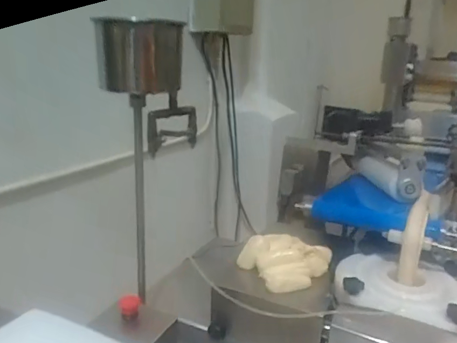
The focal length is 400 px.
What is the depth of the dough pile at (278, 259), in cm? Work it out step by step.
Edge pixels: (236, 261), (330, 261)
Physical span ≈ 20.6 cm
Span in pixels = 330 − 236 = 94 px
Distance from the camera = focal length × physical span ÷ span in pixels = 400 × 20.6 ÷ 94 = 87.7 cm
